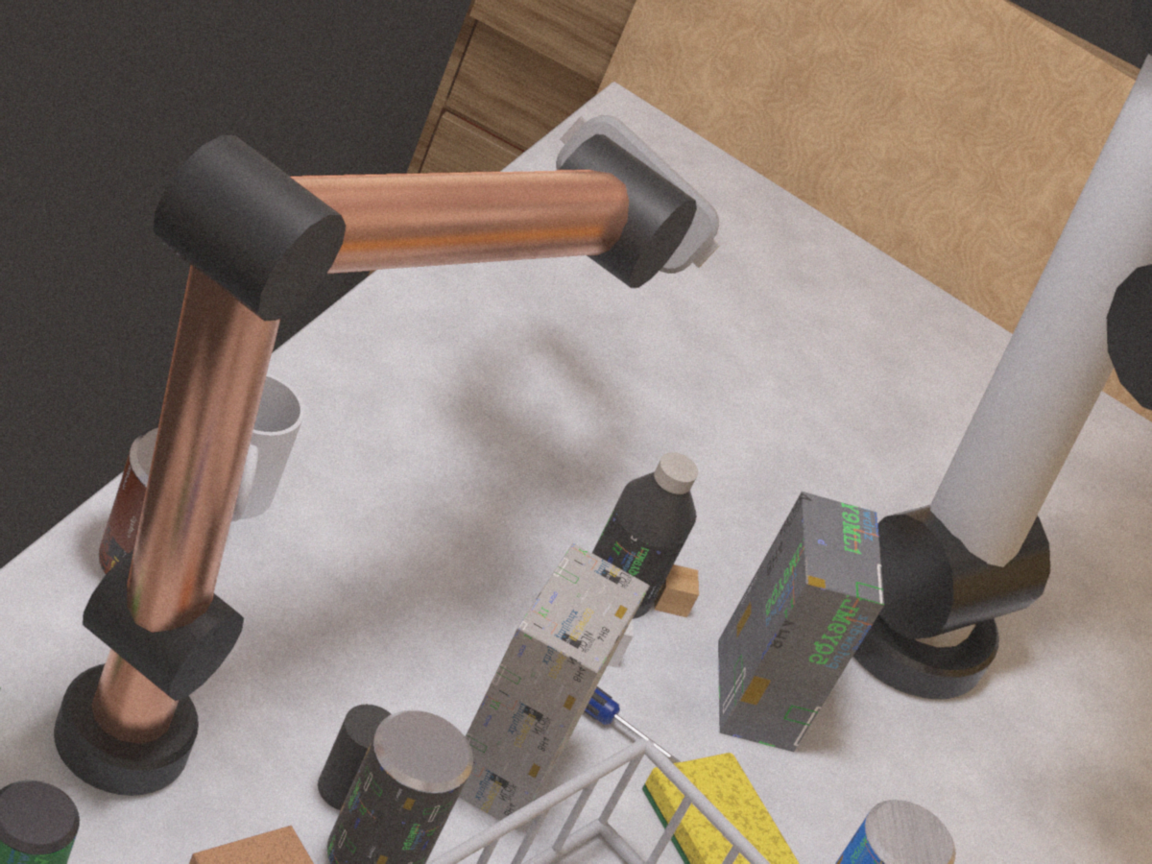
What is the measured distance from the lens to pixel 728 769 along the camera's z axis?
1.875 m

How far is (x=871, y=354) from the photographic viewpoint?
233.3 centimetres

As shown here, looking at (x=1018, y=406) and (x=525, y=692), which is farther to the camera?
(x=1018, y=406)

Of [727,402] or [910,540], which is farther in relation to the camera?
[727,402]

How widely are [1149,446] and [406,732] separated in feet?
3.166

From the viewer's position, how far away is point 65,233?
3.054 m

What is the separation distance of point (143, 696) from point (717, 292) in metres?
0.823

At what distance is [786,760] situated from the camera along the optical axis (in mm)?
1936

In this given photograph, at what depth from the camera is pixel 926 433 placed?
7.474 feet

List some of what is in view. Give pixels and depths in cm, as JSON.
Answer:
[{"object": "bottle", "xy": [651, 524], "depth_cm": 192.1}]

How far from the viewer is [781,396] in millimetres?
2246

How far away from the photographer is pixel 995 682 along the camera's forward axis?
6.812 ft

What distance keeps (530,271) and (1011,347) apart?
1.685 feet

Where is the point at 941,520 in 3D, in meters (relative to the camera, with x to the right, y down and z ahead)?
(0.276, 0.067, 1.971)

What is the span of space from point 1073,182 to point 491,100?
663 mm

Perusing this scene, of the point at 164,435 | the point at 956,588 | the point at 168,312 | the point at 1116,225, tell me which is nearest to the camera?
the point at 164,435

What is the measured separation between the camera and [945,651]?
6.656 feet

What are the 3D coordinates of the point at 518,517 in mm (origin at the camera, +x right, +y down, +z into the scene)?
(-44, 67, 2027)
